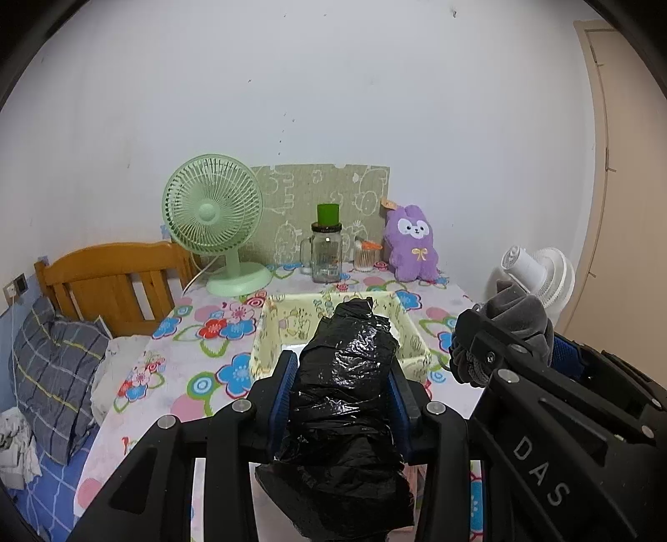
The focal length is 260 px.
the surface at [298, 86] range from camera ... 51cm
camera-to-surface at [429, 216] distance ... 73cm
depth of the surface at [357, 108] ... 56cm
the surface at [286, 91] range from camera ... 51cm
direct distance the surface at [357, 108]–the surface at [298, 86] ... 17cm
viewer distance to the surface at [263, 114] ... 54cm
